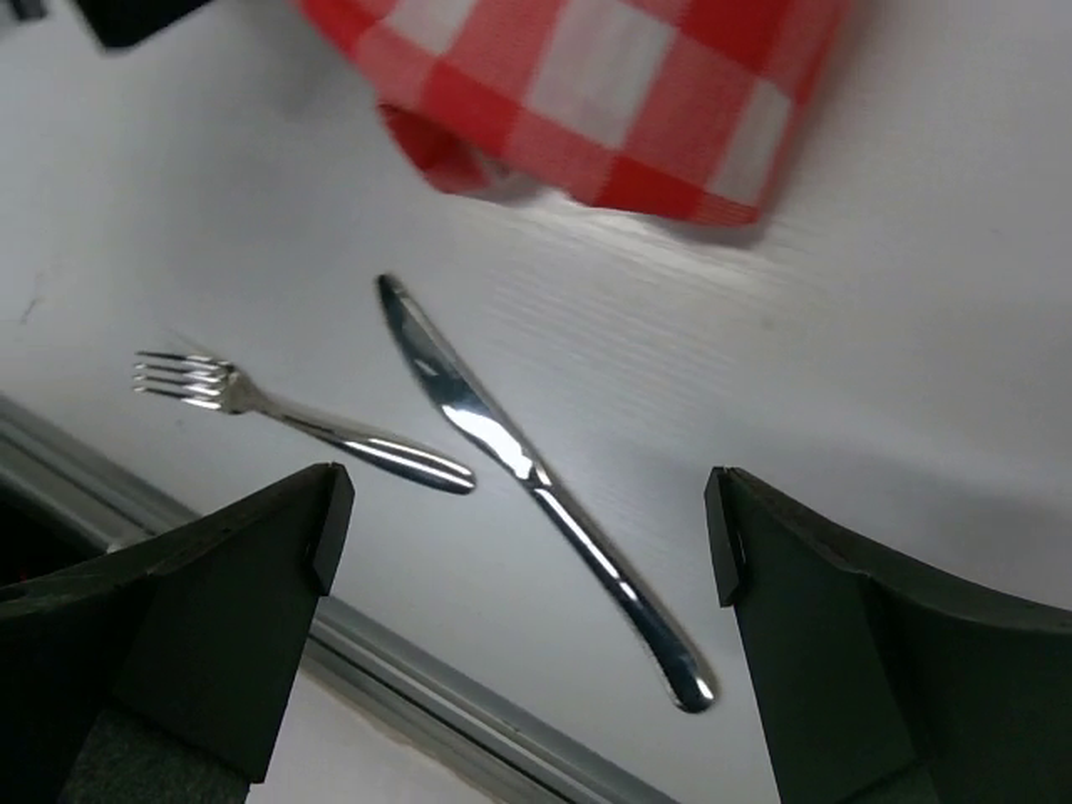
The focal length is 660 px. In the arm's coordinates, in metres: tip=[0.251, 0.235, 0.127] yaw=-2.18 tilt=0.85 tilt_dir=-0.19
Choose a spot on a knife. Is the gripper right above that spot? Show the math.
Knife: pixel (441, 372)
Going straight down, the gripper lands at: (661, 417)
Error right in the image ≈ -0.096 m
Error up in the image ≈ 0.013 m
Image right, in the arm's axes = (cos(yaw), sin(yaw)) = (cos(-2.18), sin(-2.18)) = (-0.572, -0.820)
Image up, in the arm's axes = (-sin(yaw), cos(yaw)) = (0.820, -0.572)
Move = error right × image right + error up × image up = -0.096 × (-0.572, -0.820) + 0.013 × (0.820, -0.572) = (0.066, 0.071) m
Goal = tip + move = (0.251, 0.235) + (0.066, 0.071) = (0.317, 0.306) m
Distance to move = √(0.066² + 0.071²) = 0.097 m
Lined up (within 0.02 m)? 0.097 ≥ 0.02, so no
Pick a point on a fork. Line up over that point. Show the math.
Fork: pixel (203, 381)
Going straight down, the gripper lands at: (661, 417)
Error right in the image ≈ -0.247 m
Error up in the image ≈ 0.004 m
Image right, in the arm's axes = (cos(yaw), sin(yaw)) = (cos(-2.18), sin(-2.18)) = (-0.572, -0.820)
Image up, in the arm's axes = (-sin(yaw), cos(yaw)) = (0.820, -0.572)
Move = error right × image right + error up × image up = -0.247 × (-0.572, -0.820) + 0.004 × (0.820, -0.572) = (0.145, 0.200) m
Goal = tip + move = (0.251, 0.235) + (0.145, 0.200) = (0.396, 0.435) m
Distance to move = √(0.145² + 0.200²) = 0.247 m
Lined up already (within 0.02 m)? 0.247 ≥ 0.02, so no
